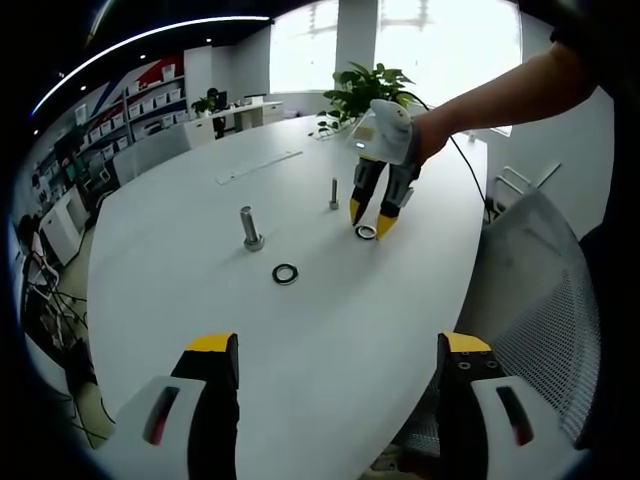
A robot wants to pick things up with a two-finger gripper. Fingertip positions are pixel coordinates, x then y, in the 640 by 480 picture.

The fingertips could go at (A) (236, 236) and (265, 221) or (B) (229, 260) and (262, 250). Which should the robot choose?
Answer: A

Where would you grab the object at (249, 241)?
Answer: [[236, 231], [263, 223]]

